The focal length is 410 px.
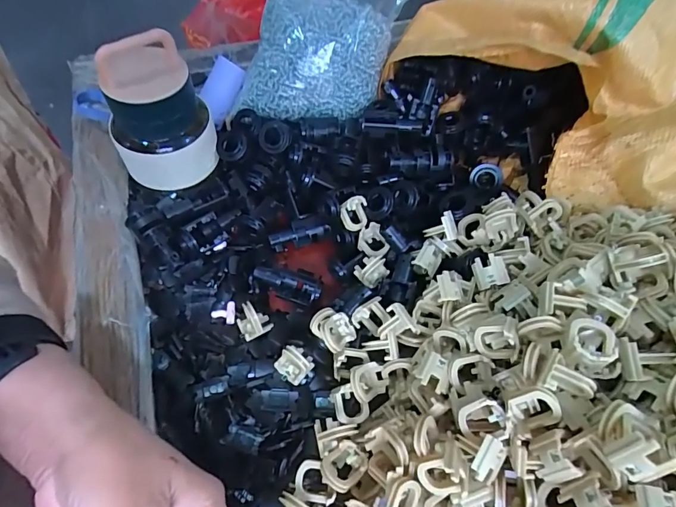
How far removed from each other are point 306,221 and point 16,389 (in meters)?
0.211

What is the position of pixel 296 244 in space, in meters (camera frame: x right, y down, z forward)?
(-0.035, -0.007, 0.346)

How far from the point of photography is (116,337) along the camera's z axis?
0.290 meters

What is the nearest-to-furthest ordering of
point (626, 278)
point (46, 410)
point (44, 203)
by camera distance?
1. point (46, 410)
2. point (626, 278)
3. point (44, 203)

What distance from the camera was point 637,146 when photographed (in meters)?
0.322

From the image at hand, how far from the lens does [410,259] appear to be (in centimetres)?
30.3

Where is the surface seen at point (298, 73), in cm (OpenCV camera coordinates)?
(-3.4, -15.4, 35.5)

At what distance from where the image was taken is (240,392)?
27.6 centimetres

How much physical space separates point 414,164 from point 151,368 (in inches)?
9.70

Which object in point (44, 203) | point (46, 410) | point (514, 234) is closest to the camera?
point (46, 410)

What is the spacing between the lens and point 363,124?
13.83 inches

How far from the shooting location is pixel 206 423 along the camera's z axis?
0.882ft

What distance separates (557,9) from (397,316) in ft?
0.904

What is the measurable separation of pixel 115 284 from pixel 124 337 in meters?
0.043

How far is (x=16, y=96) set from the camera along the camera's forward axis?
75.5 centimetres

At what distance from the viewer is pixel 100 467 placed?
0.179 meters

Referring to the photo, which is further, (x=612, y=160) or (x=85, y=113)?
(x=85, y=113)

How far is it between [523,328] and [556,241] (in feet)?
0.290

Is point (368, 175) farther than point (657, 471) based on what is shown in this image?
Yes

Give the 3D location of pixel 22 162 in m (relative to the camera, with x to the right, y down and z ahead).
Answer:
(-0.531, -0.153, 0.697)

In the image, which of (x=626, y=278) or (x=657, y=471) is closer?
(x=657, y=471)

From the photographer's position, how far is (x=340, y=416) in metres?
0.257

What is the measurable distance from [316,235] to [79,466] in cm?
21.8
